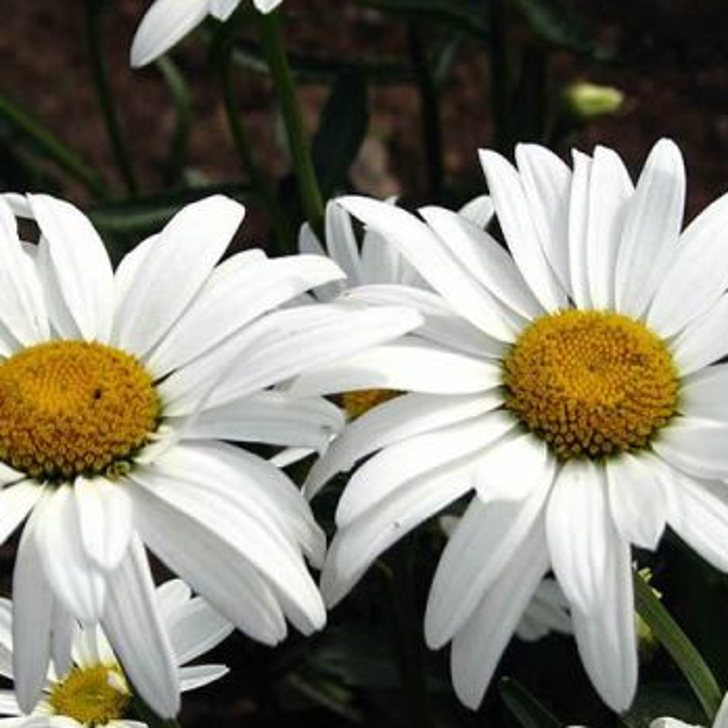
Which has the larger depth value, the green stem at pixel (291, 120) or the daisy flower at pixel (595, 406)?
The green stem is the more distant one.
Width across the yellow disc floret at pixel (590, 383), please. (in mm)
Somewhere near 24 millimetres.
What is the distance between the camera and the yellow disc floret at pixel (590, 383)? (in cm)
36.1 centimetres from the camera.
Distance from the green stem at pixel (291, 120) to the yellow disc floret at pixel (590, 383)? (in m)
Around 0.121 metres, point to point.
